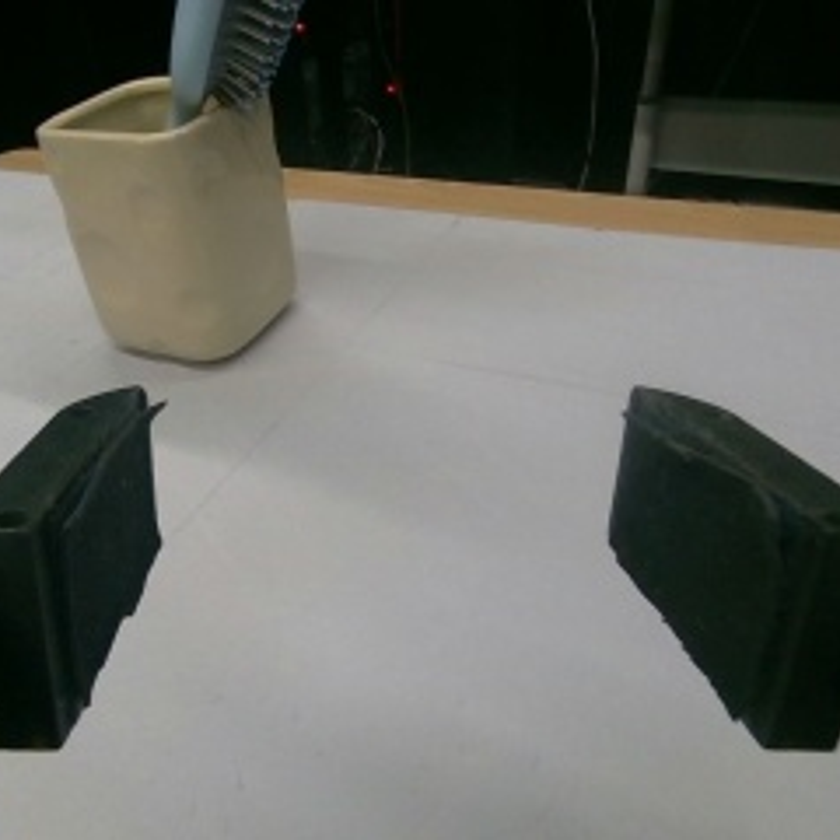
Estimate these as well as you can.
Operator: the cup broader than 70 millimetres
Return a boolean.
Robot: True
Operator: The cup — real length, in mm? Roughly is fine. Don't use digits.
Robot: One hundred thirty-nine millimetres.
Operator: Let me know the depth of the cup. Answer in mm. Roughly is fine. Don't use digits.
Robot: Two hundred ninety-six millimetres.
